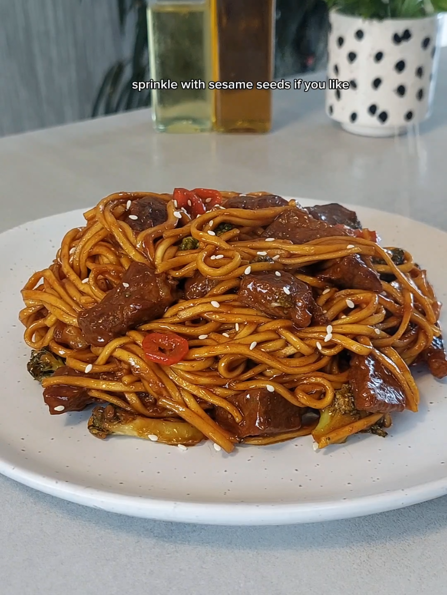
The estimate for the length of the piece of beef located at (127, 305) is 2 inches.
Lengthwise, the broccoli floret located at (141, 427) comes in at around 2 inches.
